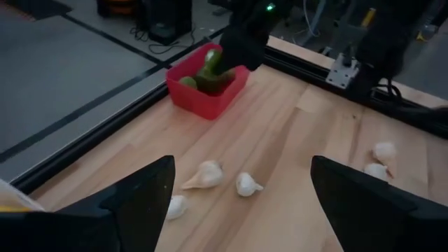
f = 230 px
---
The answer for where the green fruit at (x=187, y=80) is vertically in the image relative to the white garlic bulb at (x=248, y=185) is up.
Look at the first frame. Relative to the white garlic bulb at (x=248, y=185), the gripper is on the left.
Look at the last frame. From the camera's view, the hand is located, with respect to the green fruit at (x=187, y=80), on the right.
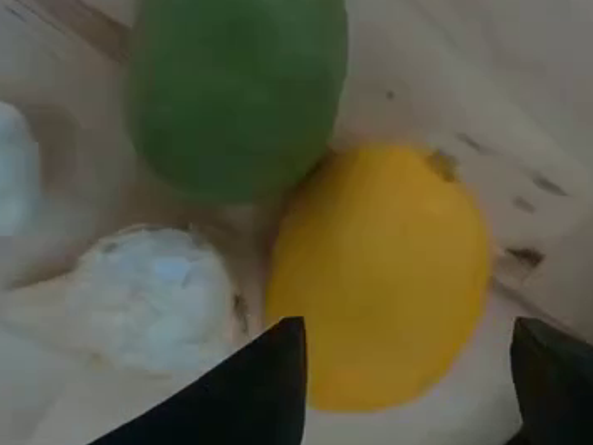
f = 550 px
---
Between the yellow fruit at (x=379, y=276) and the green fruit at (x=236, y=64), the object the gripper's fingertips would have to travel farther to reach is the green fruit.
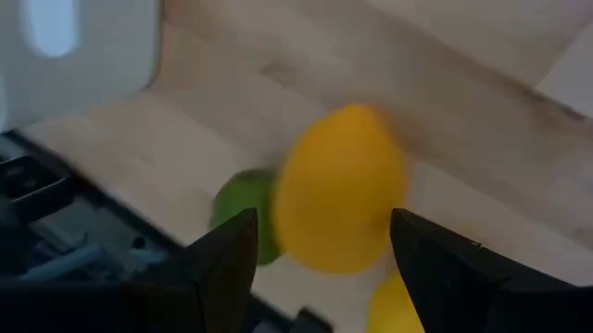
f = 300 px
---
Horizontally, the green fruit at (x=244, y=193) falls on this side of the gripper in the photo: left
